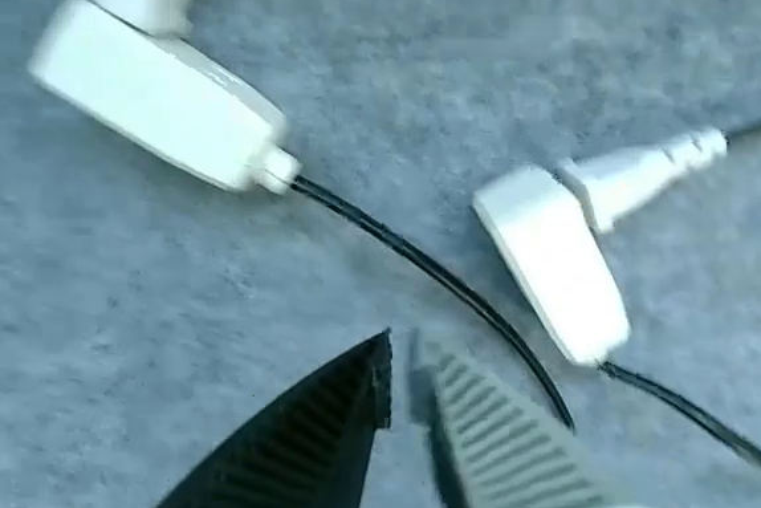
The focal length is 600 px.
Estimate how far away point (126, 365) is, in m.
0.187
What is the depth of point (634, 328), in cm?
18.0
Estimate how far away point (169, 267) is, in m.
0.173
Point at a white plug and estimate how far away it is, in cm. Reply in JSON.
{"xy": [532, 216], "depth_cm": 14.5}
